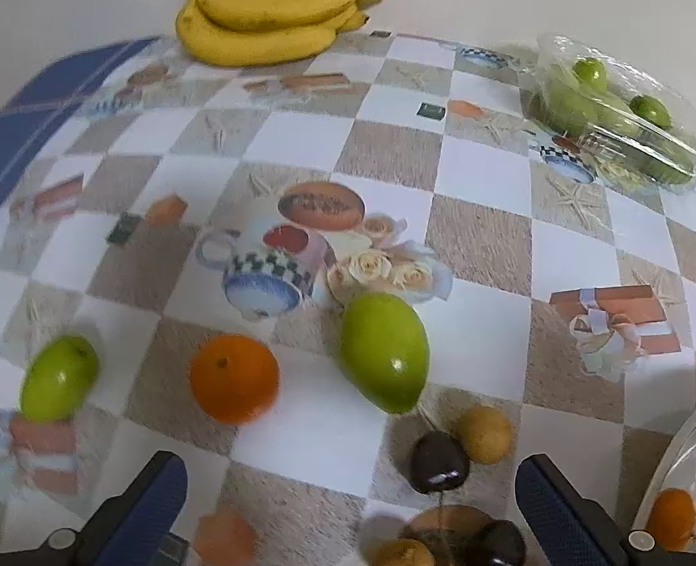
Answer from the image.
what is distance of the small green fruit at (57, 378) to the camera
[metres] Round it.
Close to 0.15 metres.
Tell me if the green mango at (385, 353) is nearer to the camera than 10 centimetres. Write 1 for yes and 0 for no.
0
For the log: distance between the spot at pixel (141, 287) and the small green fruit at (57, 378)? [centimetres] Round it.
Roughly 8 centimetres in a straight line.
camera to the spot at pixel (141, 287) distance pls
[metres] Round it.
It's 0.21 metres away.
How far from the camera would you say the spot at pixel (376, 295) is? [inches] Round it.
Around 7 inches.
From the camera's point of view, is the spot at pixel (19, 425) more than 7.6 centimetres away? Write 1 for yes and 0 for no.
1
